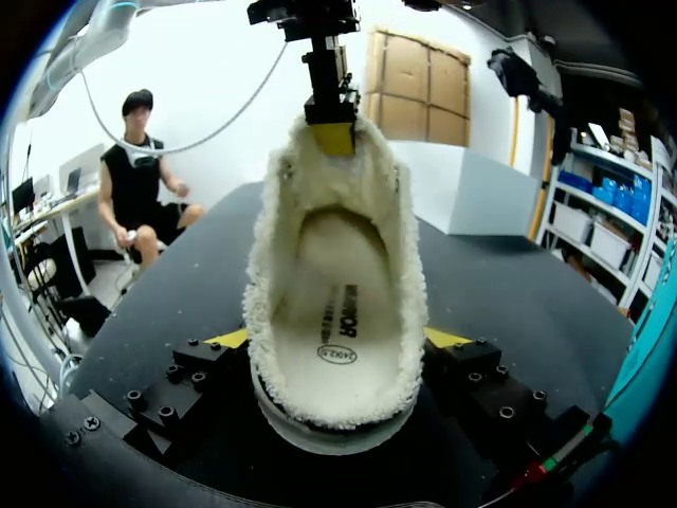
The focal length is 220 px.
**Question:** depth from camera for the surface at (288, 74)
Round it.
**Answer:** 111 cm

**Question:** What distance is there between the surface at (478, 323) and the surface at (202, 96)? Round it.
**Answer:** 178 cm

**Question:** The surface at (202, 96) is how far from the camera? Round it.
**Answer:** 106 cm

**Question:** What distance separates the surface at (336, 185) from the camera? Round it.
**Answer:** 15 cm

